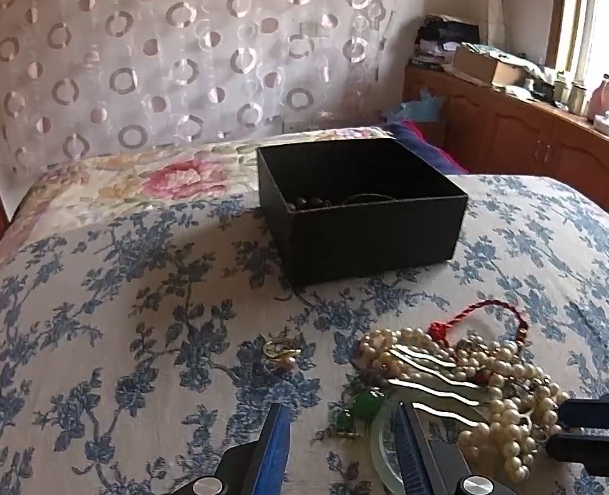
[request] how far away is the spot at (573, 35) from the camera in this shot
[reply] 56.7 in.
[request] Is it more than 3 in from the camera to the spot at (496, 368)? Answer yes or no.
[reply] Yes.
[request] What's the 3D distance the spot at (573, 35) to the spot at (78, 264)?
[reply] 89.8 in.
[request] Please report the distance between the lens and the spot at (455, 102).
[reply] 71.1 in.
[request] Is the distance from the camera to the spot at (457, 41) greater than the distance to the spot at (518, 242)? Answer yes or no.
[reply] Yes.
